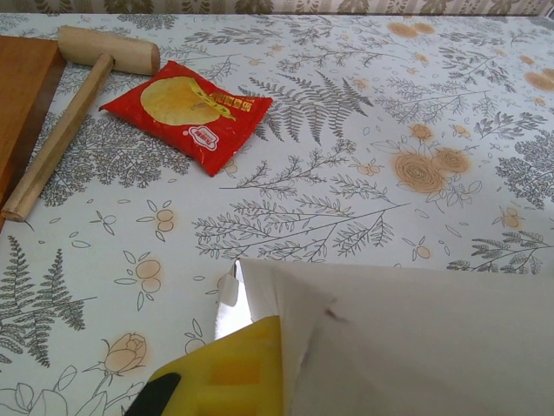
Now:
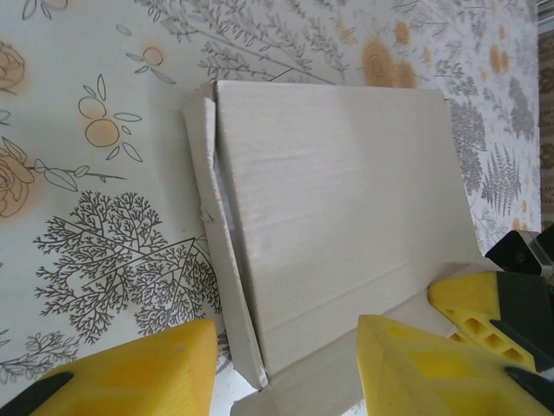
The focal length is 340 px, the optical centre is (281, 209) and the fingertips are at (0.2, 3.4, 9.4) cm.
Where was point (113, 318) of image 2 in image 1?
out of view
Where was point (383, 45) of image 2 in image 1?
[410, 152]
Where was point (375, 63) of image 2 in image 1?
[411, 170]
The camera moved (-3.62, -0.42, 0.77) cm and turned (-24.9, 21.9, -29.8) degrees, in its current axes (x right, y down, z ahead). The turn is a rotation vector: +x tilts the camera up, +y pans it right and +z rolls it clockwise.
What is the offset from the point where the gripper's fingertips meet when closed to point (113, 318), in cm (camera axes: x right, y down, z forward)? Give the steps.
In image 1: out of view, so can't triangulate
Depth ≈ 13.7 cm
Right of the camera = (x − centre x) × depth ÷ focal length = (113 − 281) × 13.7 ÷ 340 = -6.8 cm
Down from the camera = (y − centre y) × depth ÷ focal length = (318 − 209) × 13.7 ÷ 340 = 4.4 cm
From the fingertips = (right, down, depth) − fingertips = (-6.8, 4.4, 13.7) − (0.2, 3.4, 9.4) = (-7.0, 1.0, 4.3) cm
Between the fingers? no
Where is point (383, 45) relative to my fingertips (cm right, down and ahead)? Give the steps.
In image 1: (410, 152)
Lens distortion: small
With the camera's turn undone = (410, 152) rotated by (24.9, -21.9, 29.8) degrees = (337, 43)
Shift in x = 337 − 383 = -46 px
Pixels from centre = 337 − 281 = 56 px
Depth = (focal length × move right − pixels from centre × move ahead) ÷ shift = (340 × (-3.62) − 56 × 0.77) ÷ (-46) = (-1230.8 − 43.12) ÷ (-46) = -1273.92 ÷ (-46) = 27.7 cm
Right of the camera = (x − centre x) × depth ÷ focal length = (383 − 281) × 27.7 ÷ 340 = 8.3 cm
Down from the camera = (y − centre y) × depth ÷ focal length = (45 − 209) × 27.7 ÷ 340 = -13.4 cm
From the fingertips = (right, down, depth) − fingertips = (8.3, -13.4, 27.7) − (0.2, 3.4, 9.4) = (8.1, -16.8, 18.3) cm
Between the fingers? no
